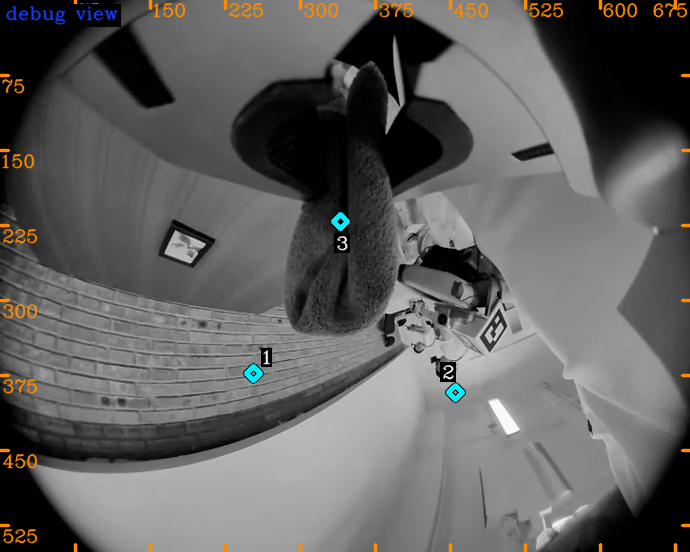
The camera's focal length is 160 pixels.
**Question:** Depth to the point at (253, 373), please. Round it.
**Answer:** 0.80 metres

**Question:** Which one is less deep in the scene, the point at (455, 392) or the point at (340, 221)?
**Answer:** the point at (340, 221)

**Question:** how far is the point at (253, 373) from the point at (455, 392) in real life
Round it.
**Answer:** 4.29 metres

